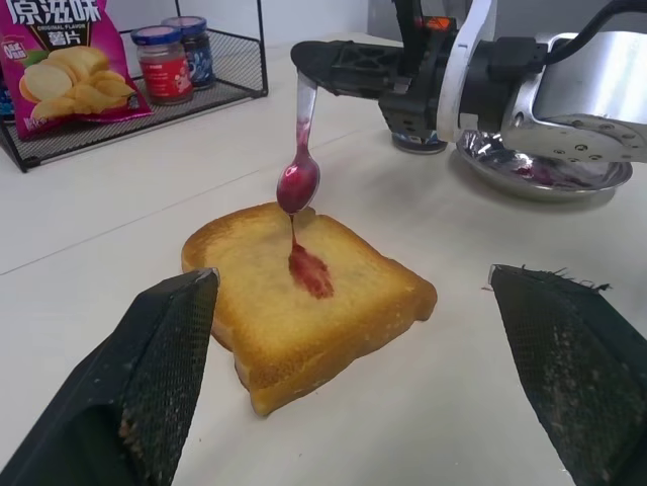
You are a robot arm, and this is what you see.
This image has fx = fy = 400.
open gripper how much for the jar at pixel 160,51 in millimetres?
55
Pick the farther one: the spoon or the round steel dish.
round steel dish
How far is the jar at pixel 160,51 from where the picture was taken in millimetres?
473
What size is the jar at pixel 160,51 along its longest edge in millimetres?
91
